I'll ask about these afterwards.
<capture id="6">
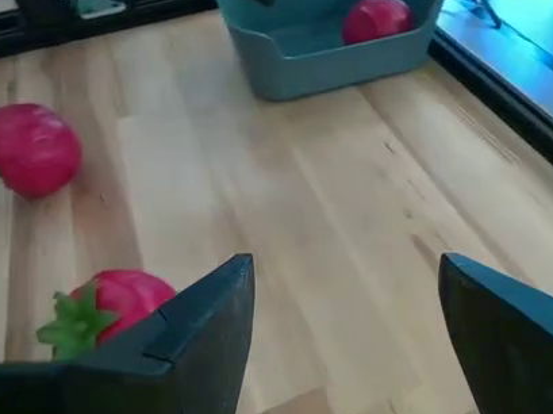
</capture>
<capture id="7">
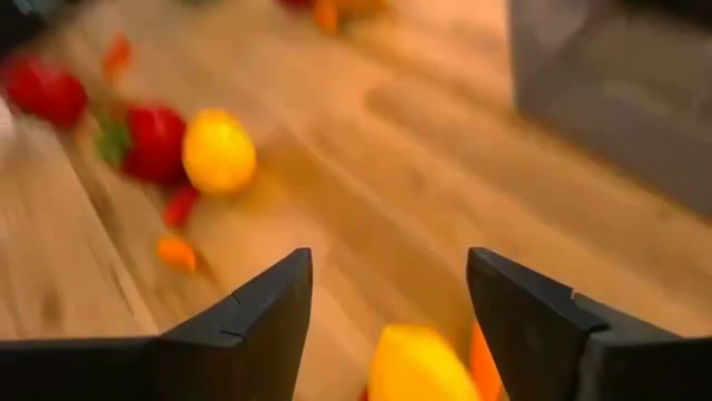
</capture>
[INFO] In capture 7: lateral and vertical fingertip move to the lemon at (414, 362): 12 mm right, 66 mm down
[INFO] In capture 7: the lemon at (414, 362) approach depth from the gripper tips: 28 mm
